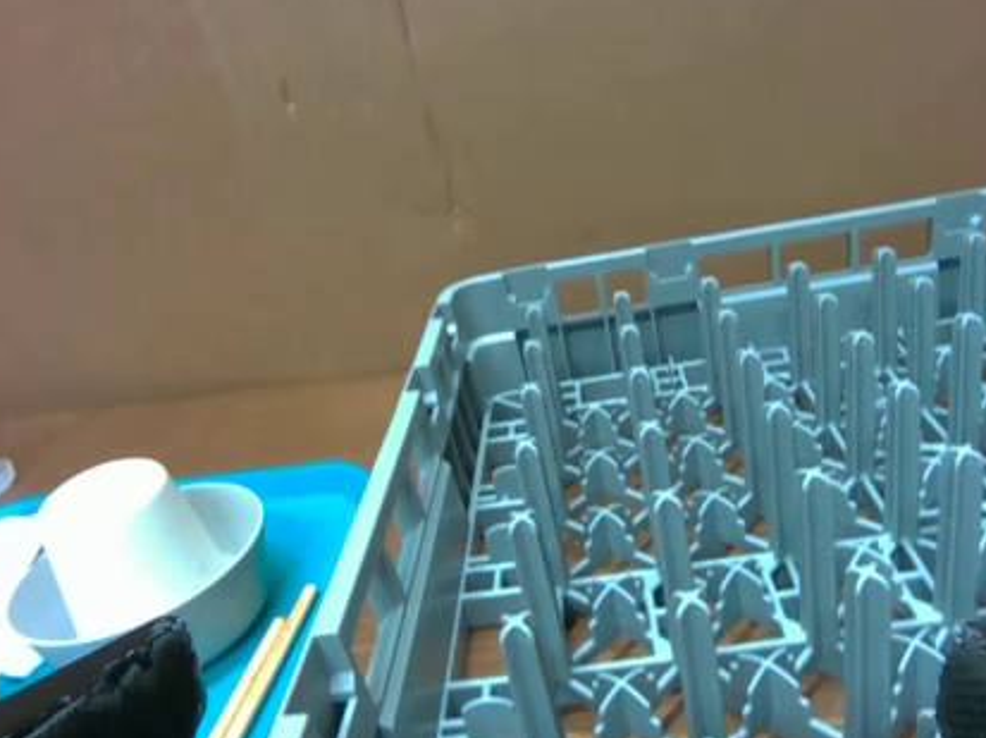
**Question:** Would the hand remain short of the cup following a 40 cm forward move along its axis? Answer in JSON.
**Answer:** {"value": false}

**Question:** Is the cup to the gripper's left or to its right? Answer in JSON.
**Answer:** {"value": "left"}

